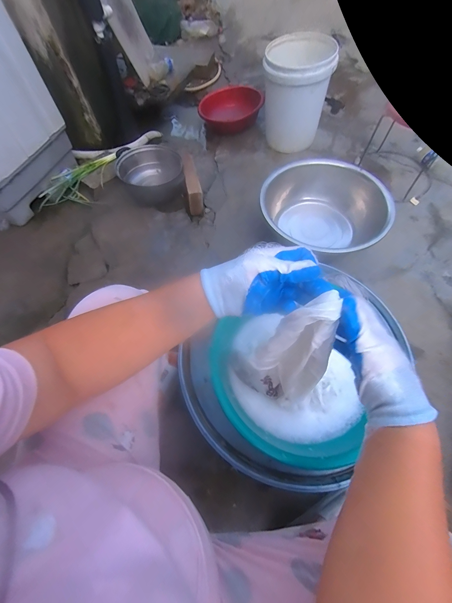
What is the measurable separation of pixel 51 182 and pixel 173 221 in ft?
1.89

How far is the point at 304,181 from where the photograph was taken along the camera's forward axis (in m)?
1.04

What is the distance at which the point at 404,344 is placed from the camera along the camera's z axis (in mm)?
639

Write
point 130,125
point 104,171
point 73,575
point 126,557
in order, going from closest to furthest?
point 73,575, point 126,557, point 104,171, point 130,125

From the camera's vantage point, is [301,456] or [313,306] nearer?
[313,306]

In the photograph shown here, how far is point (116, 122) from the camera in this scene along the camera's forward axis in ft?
4.71

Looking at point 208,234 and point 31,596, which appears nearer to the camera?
point 31,596

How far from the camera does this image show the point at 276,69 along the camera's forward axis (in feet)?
3.64

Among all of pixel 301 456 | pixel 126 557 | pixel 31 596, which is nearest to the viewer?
pixel 31 596

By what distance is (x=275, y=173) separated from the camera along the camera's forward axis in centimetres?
103.2

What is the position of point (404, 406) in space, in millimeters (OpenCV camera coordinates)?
(175, 103, 248)

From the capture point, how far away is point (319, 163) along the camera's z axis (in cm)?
101.5

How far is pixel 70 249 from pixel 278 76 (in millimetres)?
1188

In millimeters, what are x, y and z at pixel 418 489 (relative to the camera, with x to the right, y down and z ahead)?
(164, 160, 215)

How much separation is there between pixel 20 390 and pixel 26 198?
3.942 feet

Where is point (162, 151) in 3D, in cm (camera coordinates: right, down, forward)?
(-32.7, -76.8, 129.7)

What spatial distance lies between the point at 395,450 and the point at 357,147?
1.64 meters

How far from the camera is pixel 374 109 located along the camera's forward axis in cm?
142.9

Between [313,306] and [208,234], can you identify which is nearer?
[313,306]

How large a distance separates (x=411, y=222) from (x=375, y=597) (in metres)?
1.29

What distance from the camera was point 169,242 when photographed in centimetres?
112.6

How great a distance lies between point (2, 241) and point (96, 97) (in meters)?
0.83

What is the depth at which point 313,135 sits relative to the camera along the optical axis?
1383mm
